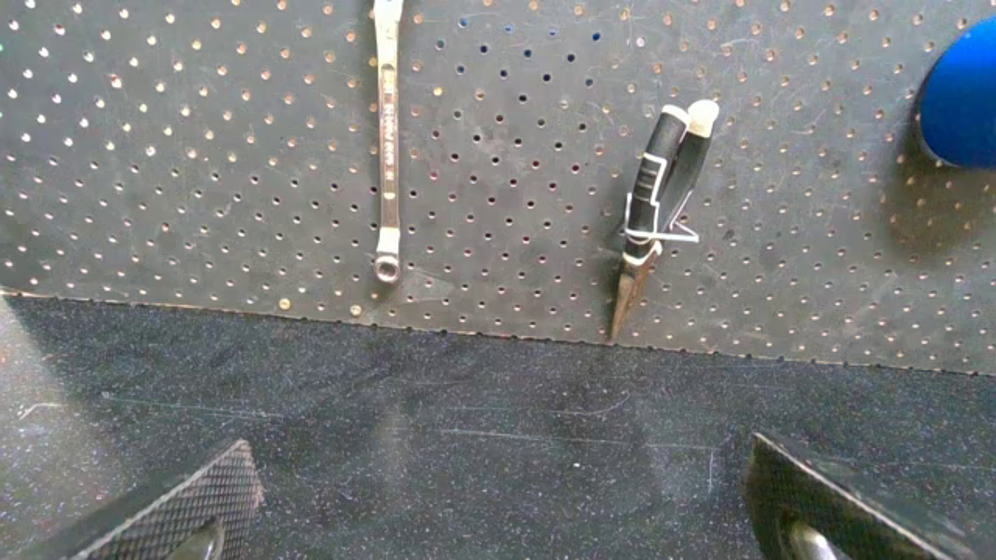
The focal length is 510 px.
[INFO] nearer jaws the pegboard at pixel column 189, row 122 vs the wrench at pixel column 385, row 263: wrench
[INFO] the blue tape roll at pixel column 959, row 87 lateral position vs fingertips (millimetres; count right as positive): 253
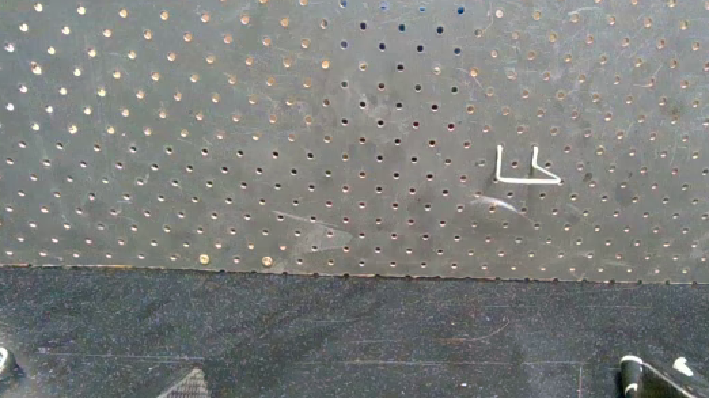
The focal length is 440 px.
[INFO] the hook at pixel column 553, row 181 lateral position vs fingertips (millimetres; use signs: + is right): 100
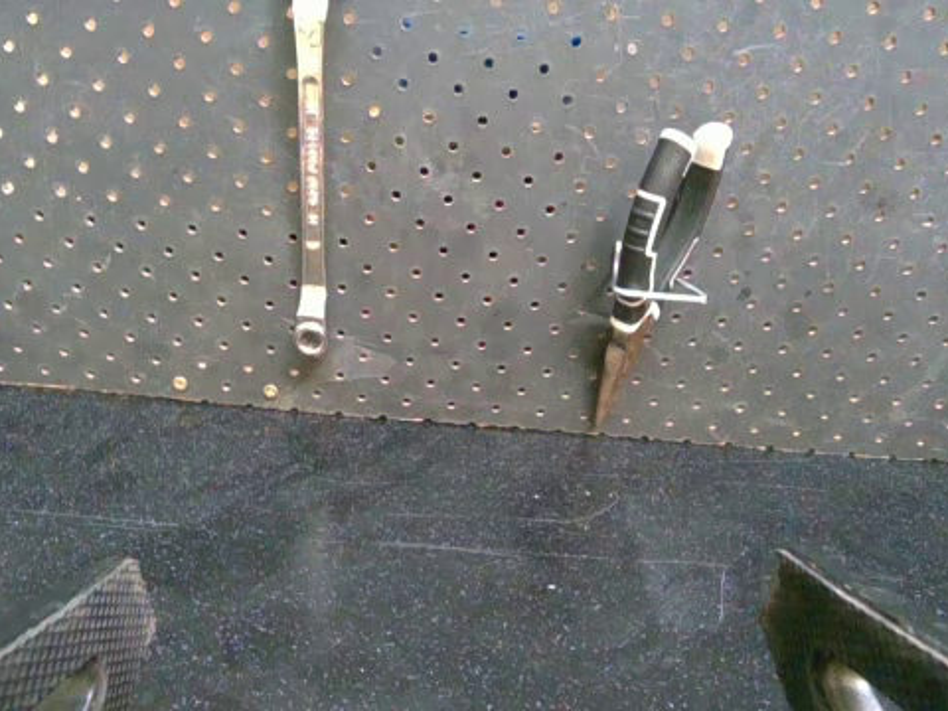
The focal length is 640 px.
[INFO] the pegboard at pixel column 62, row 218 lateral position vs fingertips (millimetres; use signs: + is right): -204
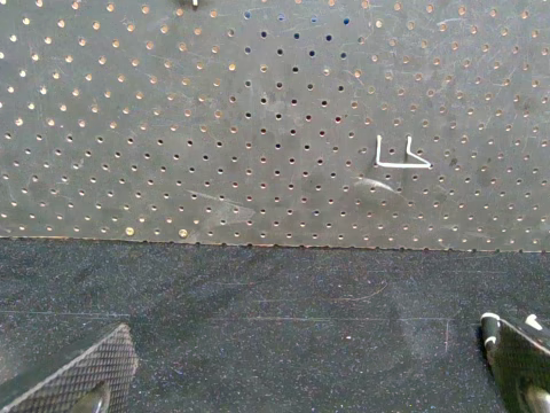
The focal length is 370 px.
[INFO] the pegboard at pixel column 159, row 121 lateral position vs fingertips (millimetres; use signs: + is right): -133
